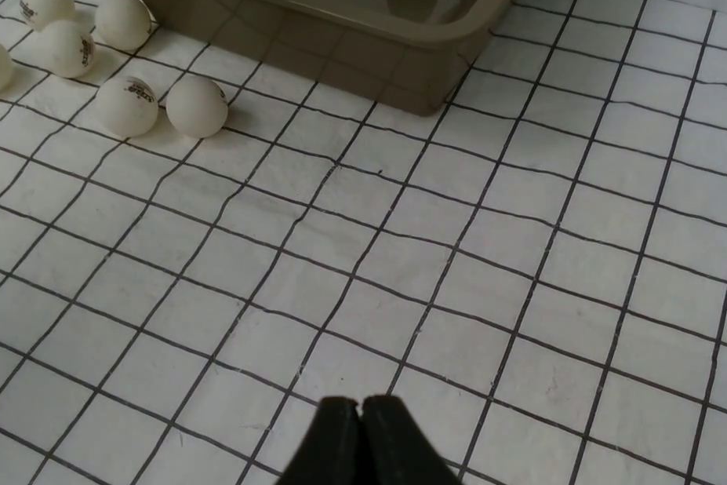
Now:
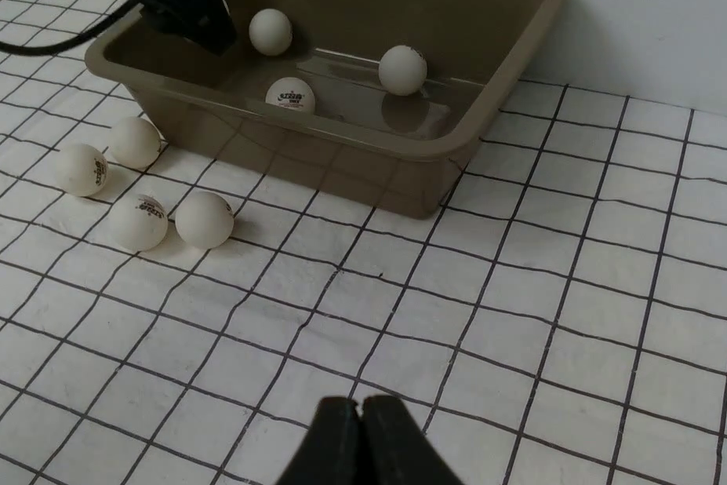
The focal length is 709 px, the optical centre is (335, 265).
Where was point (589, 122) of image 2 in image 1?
[605, 20]
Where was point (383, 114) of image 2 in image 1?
[389, 2]
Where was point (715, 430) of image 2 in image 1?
[712, 337]
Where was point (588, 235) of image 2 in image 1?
[597, 138]
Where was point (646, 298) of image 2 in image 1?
[652, 204]
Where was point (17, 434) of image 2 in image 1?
[4, 317]
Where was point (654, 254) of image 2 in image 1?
[663, 160]
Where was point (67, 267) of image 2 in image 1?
[53, 151]
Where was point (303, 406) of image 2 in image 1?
[295, 302]
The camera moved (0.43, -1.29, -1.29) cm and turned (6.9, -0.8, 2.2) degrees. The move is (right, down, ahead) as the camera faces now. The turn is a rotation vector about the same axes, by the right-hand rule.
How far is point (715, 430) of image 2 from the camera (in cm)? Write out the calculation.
Same point in image 1: (712, 337)
Lens distortion: small
Corrected for the turn = (712, 337) rotated by (-6.9, 0.8, -2.2) degrees = (736, 410)
Parallax in x = 736 - 715 = 21 px
Pixels from centre = 736 - 335 = 401 px
Depth = (focal length · move right - pixels from centre · move ahead) / parallax = (709 · 0.43 - 401 · (-1.29)) / 21 = (304.87 - (-517.29)) / 21 = 822.16 / 21 = 39.2 cm
